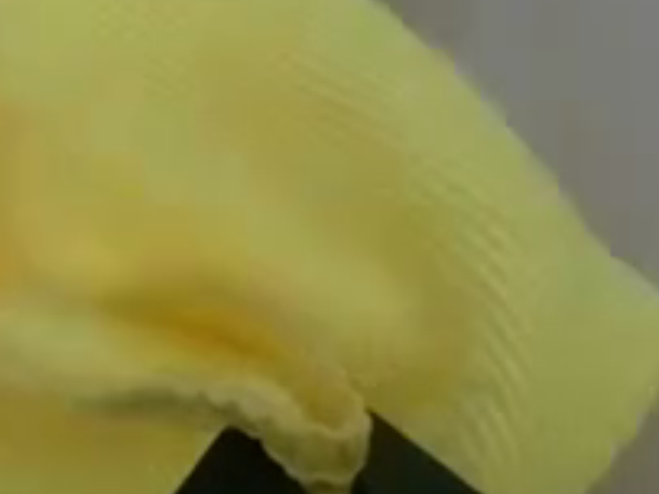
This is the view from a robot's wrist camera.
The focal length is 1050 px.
camera depth of the point at <391, 437>: 9.7 centimeters.
camera range to the point at <384, 216>: 12.4 centimeters.
depth to the point at <511, 40>: 18.2 centimeters.
viewer distance to the point at <14, 489>: 15.1 centimeters.
the point at <384, 216> / the point at <391, 437> distance: 3.5 centimeters.
